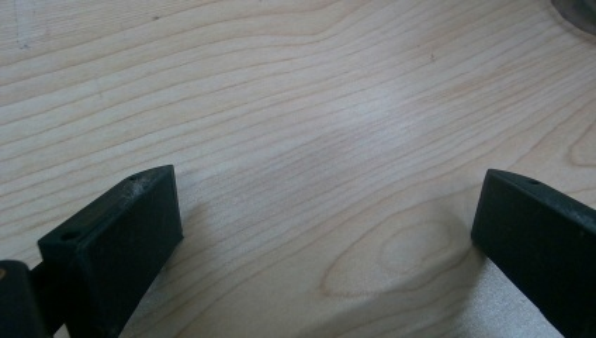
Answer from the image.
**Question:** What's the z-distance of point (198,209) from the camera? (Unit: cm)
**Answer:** 10.0 cm

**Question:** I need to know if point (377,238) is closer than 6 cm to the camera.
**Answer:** no

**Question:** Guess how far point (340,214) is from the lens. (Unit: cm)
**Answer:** 9.9 cm

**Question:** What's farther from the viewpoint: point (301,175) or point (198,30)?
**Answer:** point (198,30)

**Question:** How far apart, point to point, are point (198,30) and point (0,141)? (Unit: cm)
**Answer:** 8.5 cm

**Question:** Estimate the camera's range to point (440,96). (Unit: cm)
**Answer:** 11.9 cm

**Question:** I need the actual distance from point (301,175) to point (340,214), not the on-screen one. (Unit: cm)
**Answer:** 1.9 cm

